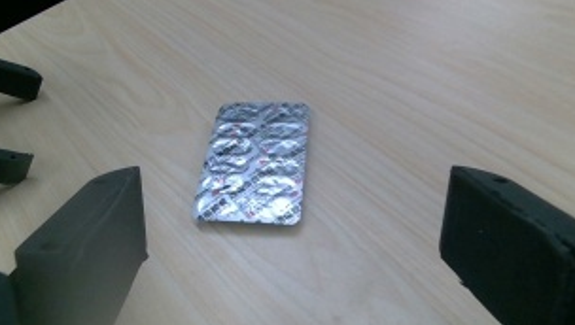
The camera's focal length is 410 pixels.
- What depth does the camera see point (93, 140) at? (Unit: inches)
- Maybe 10.4 in.
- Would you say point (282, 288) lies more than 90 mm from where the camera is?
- Yes.
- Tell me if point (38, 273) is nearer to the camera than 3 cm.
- No.
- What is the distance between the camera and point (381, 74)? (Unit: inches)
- Looks like 10.9 in.
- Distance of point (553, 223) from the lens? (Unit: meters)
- About 0.075 m from the camera.
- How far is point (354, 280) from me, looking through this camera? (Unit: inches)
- Looks like 7.6 in.
